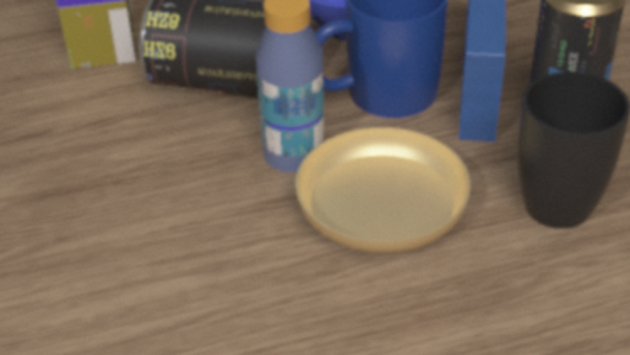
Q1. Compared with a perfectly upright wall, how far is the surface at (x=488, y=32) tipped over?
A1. 90°

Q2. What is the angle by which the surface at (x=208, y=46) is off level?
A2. 58°

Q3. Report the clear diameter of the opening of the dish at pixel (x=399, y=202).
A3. 4.5 in

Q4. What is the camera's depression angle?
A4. 41°

